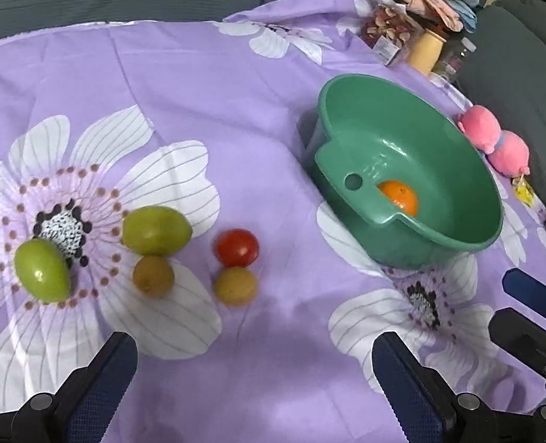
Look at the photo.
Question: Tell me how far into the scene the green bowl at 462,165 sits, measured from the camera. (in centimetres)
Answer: 31.7 centimetres

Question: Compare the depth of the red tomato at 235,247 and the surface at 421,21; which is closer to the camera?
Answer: the red tomato at 235,247

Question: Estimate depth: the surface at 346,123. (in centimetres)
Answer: 33.0 centimetres

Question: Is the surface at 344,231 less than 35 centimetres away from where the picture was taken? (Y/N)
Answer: Y

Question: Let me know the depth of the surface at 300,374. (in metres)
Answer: 0.186 metres

